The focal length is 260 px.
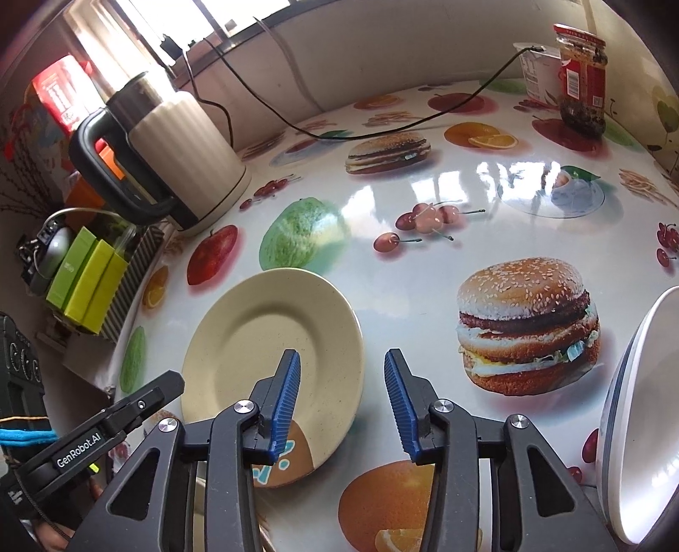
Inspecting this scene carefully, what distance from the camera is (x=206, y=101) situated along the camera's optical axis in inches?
14.08

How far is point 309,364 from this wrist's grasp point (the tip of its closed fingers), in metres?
0.029

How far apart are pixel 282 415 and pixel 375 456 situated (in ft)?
0.230

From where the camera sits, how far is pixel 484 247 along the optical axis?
15.2 cm

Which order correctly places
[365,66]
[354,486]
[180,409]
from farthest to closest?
[365,66] > [180,409] > [354,486]

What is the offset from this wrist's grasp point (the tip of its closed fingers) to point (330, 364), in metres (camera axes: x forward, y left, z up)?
(0.012, 0.006, -0.006)

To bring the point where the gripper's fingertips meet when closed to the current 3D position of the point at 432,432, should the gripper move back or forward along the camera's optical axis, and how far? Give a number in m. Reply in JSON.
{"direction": "back", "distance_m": 0.060}

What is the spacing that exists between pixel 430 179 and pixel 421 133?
0.095 m

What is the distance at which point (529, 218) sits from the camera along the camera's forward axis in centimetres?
14.7

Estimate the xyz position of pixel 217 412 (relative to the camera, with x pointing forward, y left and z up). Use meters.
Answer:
(0.154, 0.086, -0.088)

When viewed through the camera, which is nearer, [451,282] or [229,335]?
[451,282]

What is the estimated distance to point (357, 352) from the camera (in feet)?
0.430

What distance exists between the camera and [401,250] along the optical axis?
0.177 metres

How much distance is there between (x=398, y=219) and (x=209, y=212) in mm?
251

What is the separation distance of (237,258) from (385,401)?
0.643ft

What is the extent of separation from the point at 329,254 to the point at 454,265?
0.094 m

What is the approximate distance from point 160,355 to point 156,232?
28.1 centimetres

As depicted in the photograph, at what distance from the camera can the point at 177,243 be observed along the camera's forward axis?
34.4 centimetres

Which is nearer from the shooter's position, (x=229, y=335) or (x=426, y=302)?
(x=426, y=302)

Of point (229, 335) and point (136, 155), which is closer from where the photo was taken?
point (229, 335)

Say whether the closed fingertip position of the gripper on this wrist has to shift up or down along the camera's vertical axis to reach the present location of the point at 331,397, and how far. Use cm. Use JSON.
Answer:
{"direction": "down", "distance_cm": 2.1}

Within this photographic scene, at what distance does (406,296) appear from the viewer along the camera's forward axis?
6.23 inches

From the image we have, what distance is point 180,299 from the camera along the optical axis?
25.9cm

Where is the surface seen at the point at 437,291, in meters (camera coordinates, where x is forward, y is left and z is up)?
(0.151, -0.060, -0.002)

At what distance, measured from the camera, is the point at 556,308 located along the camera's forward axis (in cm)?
11.3

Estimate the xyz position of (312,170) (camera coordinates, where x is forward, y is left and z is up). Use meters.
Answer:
(0.283, 0.031, 0.139)

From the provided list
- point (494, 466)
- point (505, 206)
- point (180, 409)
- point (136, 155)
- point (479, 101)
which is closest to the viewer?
point (494, 466)
